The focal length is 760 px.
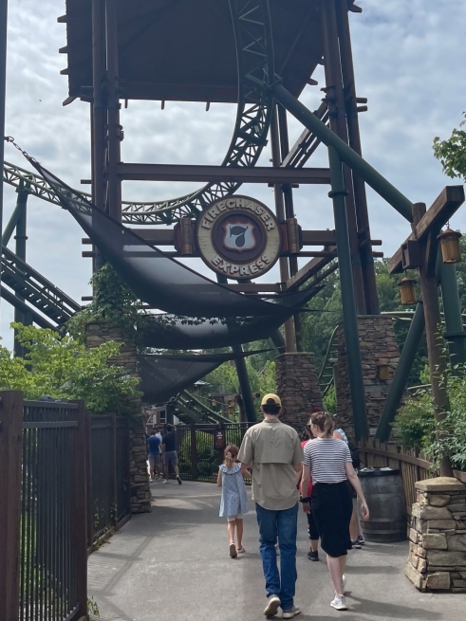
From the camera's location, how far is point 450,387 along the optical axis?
7586 millimetres

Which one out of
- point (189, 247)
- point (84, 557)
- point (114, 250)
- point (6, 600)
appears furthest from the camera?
point (189, 247)

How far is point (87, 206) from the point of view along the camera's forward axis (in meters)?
13.1

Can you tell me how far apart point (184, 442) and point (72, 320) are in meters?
7.36

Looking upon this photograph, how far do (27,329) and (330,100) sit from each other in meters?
8.54

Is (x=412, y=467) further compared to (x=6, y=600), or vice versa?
(x=412, y=467)

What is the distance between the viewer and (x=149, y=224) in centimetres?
2163

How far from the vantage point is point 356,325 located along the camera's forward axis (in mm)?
14882

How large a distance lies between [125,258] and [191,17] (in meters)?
8.11

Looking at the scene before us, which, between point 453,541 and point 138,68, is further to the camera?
point 138,68

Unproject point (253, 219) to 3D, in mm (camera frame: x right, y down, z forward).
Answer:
(435, -1908, 15802)

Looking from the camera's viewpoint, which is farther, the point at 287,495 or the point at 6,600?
the point at 287,495

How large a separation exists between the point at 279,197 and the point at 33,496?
16054mm

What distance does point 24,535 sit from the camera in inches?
178

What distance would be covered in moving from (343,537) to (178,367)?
968cm

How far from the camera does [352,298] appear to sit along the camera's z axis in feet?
49.1

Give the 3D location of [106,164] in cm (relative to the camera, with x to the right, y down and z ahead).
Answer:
(-264, -305, 1568)

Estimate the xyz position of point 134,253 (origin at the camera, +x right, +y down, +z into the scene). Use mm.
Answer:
(-1728, -1000, 13232)

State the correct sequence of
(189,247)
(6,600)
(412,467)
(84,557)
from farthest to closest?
(189,247)
(412,467)
(84,557)
(6,600)

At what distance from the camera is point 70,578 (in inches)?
214

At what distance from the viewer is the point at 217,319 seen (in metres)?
14.5

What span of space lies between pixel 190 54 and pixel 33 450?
1688cm

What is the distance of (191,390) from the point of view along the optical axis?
92.4 feet
